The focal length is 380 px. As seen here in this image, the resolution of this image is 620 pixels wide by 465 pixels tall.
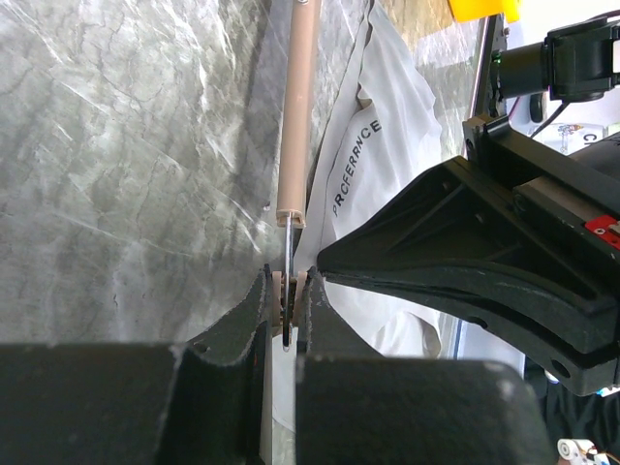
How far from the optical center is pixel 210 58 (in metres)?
0.163

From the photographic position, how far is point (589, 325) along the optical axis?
108 millimetres

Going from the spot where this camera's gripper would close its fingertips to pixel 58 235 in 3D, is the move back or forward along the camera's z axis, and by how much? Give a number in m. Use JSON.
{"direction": "back", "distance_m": 0.030}

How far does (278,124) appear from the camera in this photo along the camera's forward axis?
19.7 cm

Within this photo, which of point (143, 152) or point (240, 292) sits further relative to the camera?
point (240, 292)

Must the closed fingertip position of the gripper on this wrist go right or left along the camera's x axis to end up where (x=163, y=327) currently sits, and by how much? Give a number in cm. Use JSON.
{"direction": "left", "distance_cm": 5.1}

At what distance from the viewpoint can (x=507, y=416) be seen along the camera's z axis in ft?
0.099

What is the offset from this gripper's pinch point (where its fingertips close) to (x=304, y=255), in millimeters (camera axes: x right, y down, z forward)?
(4, -6, 63)

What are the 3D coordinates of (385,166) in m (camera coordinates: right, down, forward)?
(0.057, -0.052, 0.285)

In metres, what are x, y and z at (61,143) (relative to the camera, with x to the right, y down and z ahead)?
(-0.078, -0.029, 0.119)

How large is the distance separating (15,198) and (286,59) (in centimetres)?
14.3

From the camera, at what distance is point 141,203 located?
0.140 m

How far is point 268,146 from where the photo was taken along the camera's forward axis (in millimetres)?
192

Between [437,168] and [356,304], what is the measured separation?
4.50 inches

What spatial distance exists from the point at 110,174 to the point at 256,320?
0.079m

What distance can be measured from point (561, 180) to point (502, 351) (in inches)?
19.47

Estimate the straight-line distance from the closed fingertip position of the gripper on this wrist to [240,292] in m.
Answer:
0.040

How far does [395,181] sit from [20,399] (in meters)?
0.290

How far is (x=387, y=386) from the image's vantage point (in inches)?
1.25

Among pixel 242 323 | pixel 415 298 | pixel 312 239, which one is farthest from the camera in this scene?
pixel 312 239

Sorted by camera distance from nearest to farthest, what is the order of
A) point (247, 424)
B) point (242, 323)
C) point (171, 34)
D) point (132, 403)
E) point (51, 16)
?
point (132, 403) → point (247, 424) → point (242, 323) → point (51, 16) → point (171, 34)

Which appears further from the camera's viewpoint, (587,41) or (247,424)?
(587,41)

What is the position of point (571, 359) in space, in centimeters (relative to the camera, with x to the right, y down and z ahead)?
(8.7, 4.1, 12.4)

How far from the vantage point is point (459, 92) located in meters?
0.431

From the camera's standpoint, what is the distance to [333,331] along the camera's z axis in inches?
3.41

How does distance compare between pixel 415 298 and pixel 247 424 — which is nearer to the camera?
pixel 247 424

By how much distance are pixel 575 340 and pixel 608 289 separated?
1.9 centimetres
